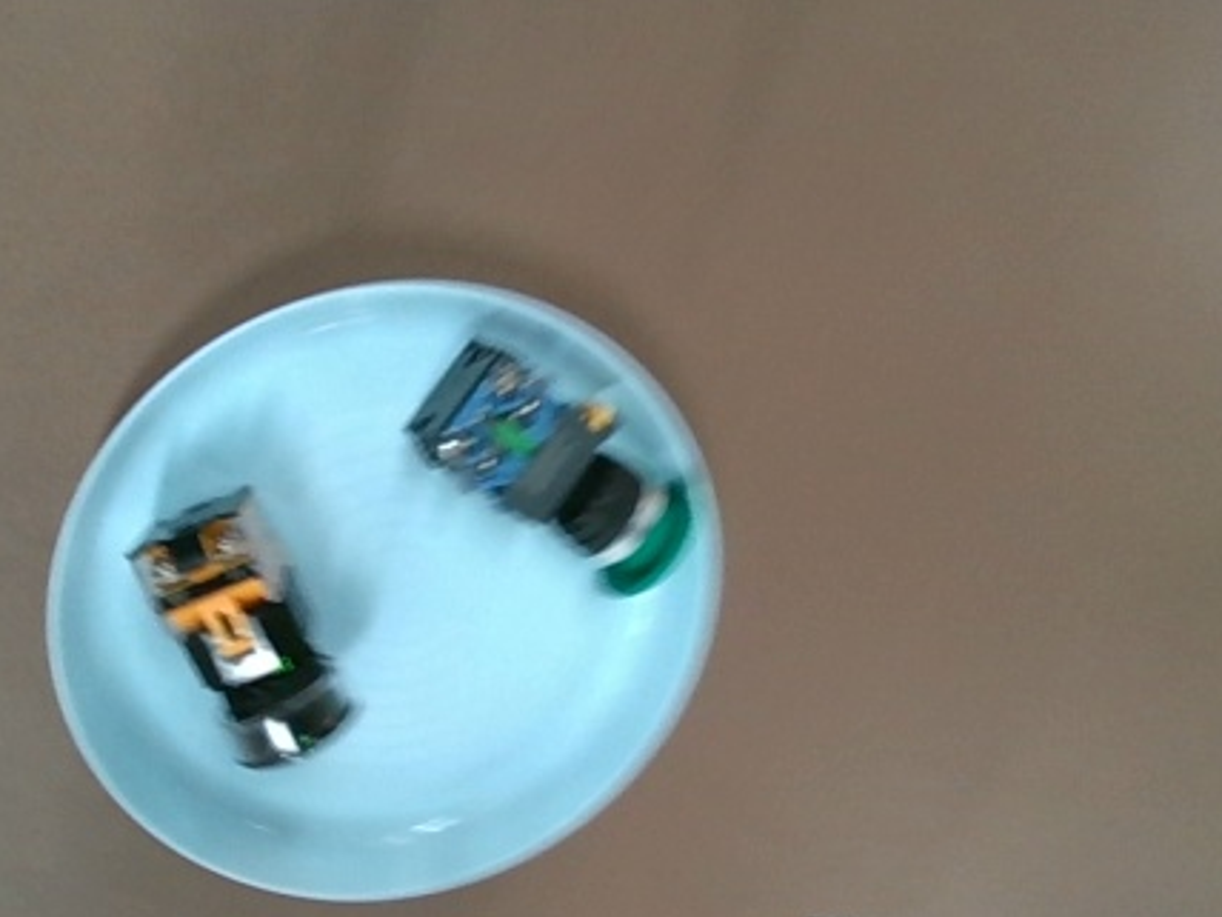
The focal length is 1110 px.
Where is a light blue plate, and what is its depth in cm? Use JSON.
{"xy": [521, 689], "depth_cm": 34.8}
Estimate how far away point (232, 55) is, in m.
0.27
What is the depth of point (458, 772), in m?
0.35
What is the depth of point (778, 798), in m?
0.40
